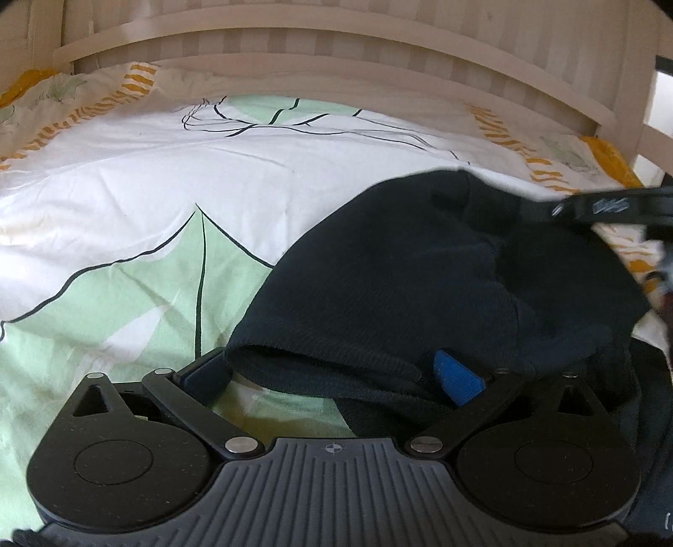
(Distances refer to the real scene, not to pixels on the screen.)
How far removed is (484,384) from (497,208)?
14.3cm

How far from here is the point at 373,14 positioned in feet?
1.782

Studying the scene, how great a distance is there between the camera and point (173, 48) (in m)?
0.586

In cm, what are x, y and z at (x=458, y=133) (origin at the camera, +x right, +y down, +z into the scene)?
(20.6, -23.9, 44.1)

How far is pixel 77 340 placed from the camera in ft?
0.357

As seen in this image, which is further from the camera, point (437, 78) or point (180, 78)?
point (437, 78)

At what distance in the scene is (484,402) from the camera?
73 mm

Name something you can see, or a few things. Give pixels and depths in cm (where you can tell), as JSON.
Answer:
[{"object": "dark navy garment", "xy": [421, 269]}, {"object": "bed sheet", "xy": [168, 189], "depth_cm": 17.9}, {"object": "white slatted bed rail", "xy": [337, 55], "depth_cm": 64.0}]

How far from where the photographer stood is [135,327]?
4.89 inches

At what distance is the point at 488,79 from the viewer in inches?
25.39

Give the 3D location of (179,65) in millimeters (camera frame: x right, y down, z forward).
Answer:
(-383, -534, 574)

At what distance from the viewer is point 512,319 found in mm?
133

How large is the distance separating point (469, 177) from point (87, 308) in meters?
0.245

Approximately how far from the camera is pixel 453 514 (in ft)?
0.130

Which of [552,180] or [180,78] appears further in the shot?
[180,78]

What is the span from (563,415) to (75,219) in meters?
0.268

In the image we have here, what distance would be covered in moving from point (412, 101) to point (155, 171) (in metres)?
0.526
